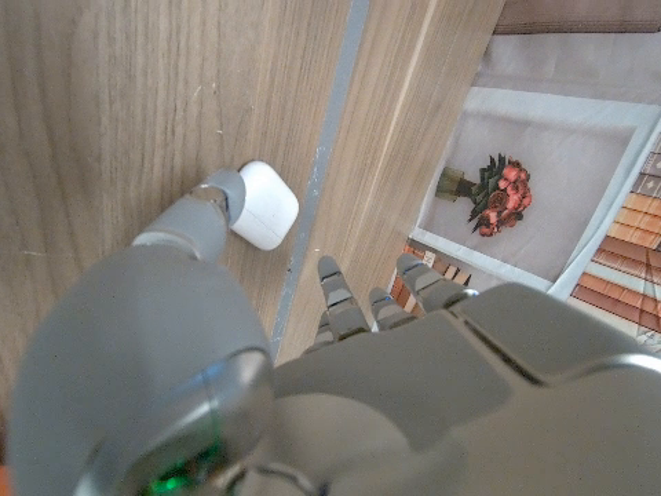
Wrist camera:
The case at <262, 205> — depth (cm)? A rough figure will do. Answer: The distance between the lens and the case at <262, 205> is 19 centimeters.
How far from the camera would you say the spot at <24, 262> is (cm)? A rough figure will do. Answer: Seen from the camera, the spot at <24, 262> lies at a depth of 12 centimeters.
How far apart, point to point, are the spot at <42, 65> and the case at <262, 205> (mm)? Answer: The segment joining the spot at <42, 65> and the case at <262, 205> has a length of 113 millimeters.
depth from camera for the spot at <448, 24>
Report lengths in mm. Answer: The distance from the camera to the spot at <448, 24> is 310 millimeters.
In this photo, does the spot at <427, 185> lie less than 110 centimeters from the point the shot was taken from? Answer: yes
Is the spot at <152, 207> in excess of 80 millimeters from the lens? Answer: yes
